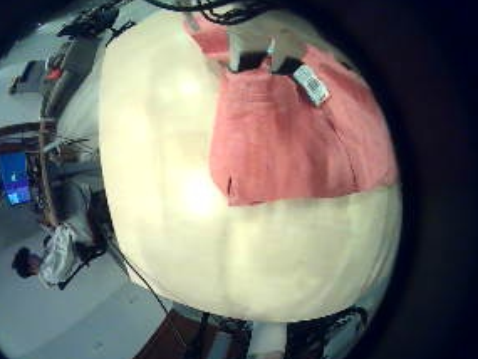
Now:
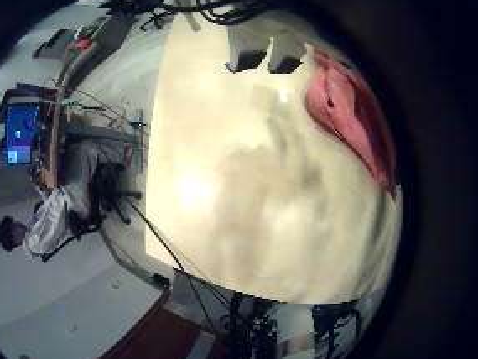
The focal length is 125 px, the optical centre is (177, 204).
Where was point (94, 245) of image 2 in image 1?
[105, 266]
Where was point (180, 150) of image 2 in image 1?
[126, 208]
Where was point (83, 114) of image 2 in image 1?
[70, 147]
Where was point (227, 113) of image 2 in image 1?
[148, 174]
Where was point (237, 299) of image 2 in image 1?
[207, 316]
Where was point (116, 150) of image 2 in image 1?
hidden
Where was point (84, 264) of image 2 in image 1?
[99, 284]
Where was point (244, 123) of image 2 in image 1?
[161, 182]
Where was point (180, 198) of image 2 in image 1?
[137, 245]
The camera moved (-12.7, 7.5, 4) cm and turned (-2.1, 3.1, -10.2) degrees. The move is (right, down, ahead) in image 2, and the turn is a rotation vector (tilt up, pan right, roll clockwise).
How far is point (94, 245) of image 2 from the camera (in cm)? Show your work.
Match in image 1: (105, 266)
Lens distortion: too large to triangulate
Estimated depth ≈ 158.4 cm
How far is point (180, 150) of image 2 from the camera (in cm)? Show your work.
Match in image 1: (126, 208)
Lens distortion: small
Without the rotation = (126, 208) rotated by (2.1, -3.1, 10.2) degrees = (118, 194)
Disparity in x = 118 − 180 = -62 px
Pixels from centre = 118 − 177 = -59 px
Depth = (focal length × move right − pixels from centre × move ahead) ÷ disparity = (125 × (-12.7) − (-59) × 4) ÷ (-62) = (-1587.5 − (-236)) ÷ (-62) = -1351.5 ÷ (-62) = 21.8 cm
